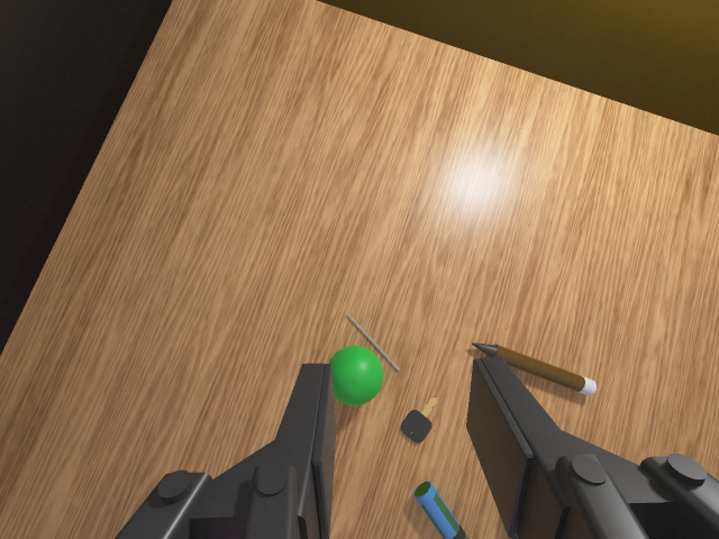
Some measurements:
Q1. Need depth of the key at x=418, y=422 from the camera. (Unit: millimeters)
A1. That's 359 mm.

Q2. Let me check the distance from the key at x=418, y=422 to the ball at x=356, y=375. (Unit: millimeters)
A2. Estimated: 102 mm.

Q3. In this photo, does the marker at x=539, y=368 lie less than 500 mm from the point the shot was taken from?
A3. Yes.

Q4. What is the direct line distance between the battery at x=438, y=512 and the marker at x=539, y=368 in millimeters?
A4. I get 174 mm.

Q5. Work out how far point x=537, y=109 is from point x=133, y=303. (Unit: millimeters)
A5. Just about 516 mm.

